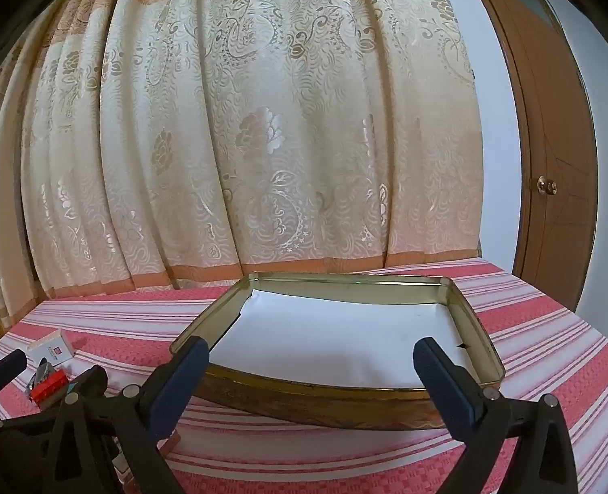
**Question:** Is the spot at pixel (155, 317) out past 800 mm from the camera?
1: No
2: Yes
**Answer:** 1: No

**Question:** which is nearer, the spot at pixel (263, 111) or the spot at pixel (157, 211)
1: the spot at pixel (263, 111)
2: the spot at pixel (157, 211)
**Answer:** 1: the spot at pixel (263, 111)

**Question:** Nearer to camera: the spot at pixel (428, 287), or the spot at pixel (497, 269)?
1: the spot at pixel (428, 287)
2: the spot at pixel (497, 269)
**Answer:** 1: the spot at pixel (428, 287)

**Question:** Work out how far the spot at pixel (176, 384) is from the camera's viewpoint.
1: 40 mm
2: 69 mm
**Answer:** 2: 69 mm

**Question:** how far away is the spot at pixel (463, 253) from the camera in this shot
1: 482 mm
2: 218 mm
3: 324 mm
4: 146 mm
**Answer:** 1: 482 mm

**Question:** What is the Euclidean distance between the spot at pixel (176, 384) and the spot at pixel (155, 317)?
1: 337 mm
2: 210 mm
**Answer:** 1: 337 mm

